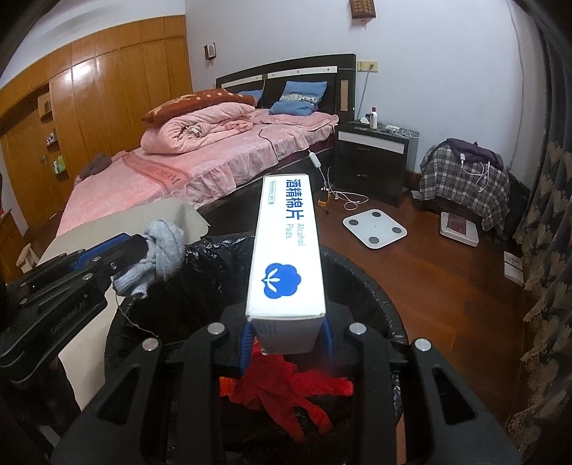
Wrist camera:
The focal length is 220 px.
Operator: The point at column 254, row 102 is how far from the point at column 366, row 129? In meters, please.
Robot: A string stretched from the point at column 366, row 129 to the point at column 254, row 102 would measure 0.774 m.
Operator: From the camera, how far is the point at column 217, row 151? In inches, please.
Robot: Along the camera's viewing axis, the point at column 217, row 151 is 41.1 in out.
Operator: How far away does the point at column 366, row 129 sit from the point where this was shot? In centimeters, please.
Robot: The camera is separated from the point at column 366, row 129 by 119.1 cm.
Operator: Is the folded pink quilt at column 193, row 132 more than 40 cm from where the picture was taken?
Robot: Yes
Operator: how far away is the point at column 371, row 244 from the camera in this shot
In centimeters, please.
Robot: The point at column 371, row 244 has a depth from the camera of 102.8 cm.
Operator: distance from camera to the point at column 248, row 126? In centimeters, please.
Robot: The range from the camera to the point at column 248, row 126 is 136.8 cm.
